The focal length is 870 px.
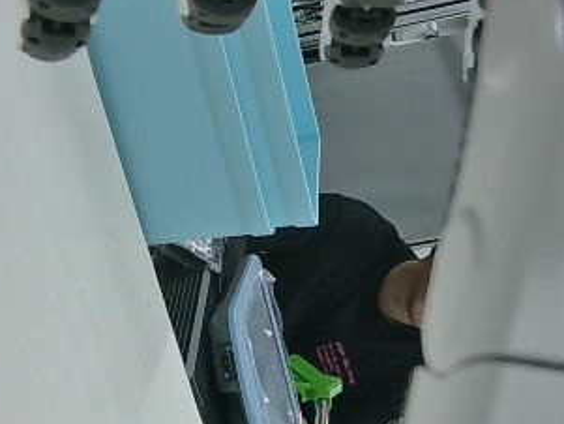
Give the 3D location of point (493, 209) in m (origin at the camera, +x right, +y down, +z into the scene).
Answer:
(0.021, 0.000, 0.086)

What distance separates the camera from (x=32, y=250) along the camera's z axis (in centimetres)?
42.8

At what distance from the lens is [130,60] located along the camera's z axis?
0.570 m

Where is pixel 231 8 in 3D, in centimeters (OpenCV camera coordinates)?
(-1.1, -4.4, 18.8)

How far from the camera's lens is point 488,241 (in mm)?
87

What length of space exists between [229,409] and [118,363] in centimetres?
30.2

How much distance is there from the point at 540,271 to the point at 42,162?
40.4 cm

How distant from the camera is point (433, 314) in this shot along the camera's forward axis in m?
0.096

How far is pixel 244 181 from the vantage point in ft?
1.962

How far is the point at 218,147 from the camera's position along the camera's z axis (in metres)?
0.591

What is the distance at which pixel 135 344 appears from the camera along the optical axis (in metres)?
0.552

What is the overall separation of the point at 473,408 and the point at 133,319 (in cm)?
47.9

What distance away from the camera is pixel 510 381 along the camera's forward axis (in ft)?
0.300

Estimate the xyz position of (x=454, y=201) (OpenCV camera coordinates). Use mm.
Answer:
(18, -1, 92)

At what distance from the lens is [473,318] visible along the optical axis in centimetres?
9.1

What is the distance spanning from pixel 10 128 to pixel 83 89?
121mm
